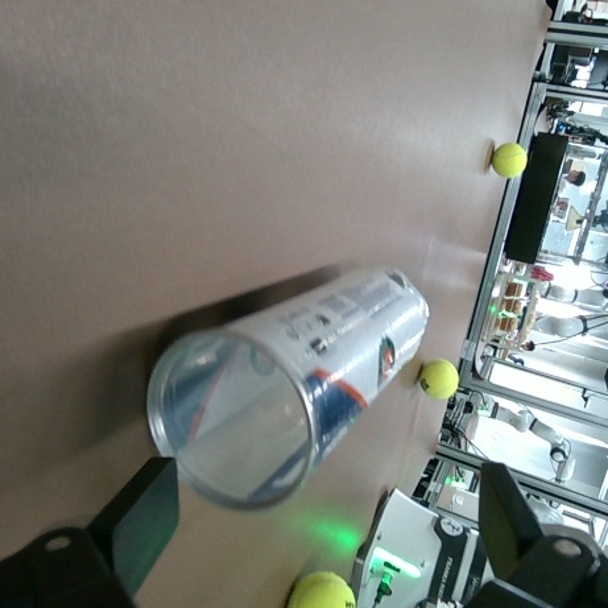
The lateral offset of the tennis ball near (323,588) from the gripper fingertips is 2.6 cm left.
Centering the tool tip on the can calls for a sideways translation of 3.6 cm left.
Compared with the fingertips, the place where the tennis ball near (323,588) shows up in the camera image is lower.
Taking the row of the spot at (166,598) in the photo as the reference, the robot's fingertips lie above it.
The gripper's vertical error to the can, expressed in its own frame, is 1.3 cm up.
